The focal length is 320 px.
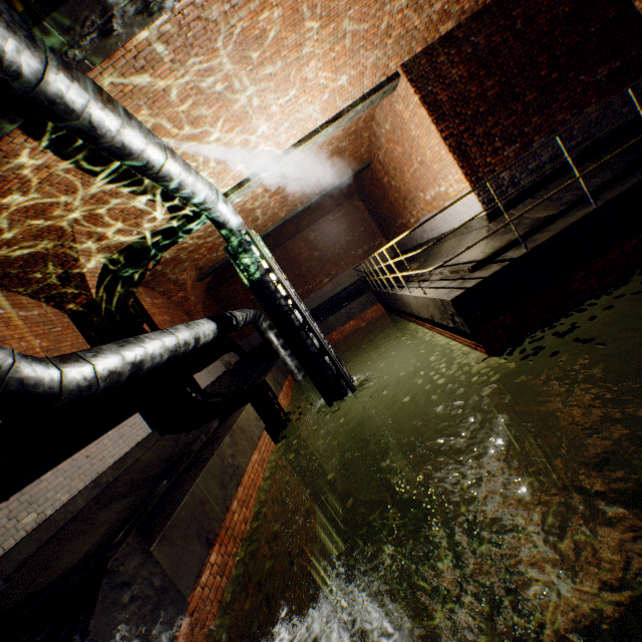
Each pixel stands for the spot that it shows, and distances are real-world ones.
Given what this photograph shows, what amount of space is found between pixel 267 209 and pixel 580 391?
9968 mm

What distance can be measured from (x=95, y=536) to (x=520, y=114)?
11.0 m

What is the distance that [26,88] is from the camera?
2668mm

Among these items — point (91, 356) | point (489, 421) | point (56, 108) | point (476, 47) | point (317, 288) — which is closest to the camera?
point (56, 108)

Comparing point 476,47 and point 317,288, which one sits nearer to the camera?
point 476,47

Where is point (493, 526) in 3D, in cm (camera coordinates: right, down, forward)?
(371, 442, 692)

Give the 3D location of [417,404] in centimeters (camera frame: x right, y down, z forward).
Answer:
(401, 347, 1331)

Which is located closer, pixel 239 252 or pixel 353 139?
pixel 239 252

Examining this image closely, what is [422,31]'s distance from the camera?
6559mm

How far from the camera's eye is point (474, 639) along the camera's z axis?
5.43 metres

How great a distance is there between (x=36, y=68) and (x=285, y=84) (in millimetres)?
4227

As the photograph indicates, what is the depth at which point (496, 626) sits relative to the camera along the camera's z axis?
5.45 m

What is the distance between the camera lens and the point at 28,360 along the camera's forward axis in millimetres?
2990

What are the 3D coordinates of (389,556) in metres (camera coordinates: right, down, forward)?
(1.61, 5.50, 7.51)

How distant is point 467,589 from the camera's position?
6.20 metres

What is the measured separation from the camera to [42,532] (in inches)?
179

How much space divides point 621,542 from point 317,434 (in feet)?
25.7

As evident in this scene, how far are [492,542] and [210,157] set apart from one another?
973 cm

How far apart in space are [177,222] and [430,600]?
9639 millimetres

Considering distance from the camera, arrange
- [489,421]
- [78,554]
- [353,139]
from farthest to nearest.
[353,139]
[489,421]
[78,554]

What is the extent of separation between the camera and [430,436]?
11.0m

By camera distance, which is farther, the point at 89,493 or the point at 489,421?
the point at 489,421

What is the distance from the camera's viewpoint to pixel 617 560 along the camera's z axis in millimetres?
4988
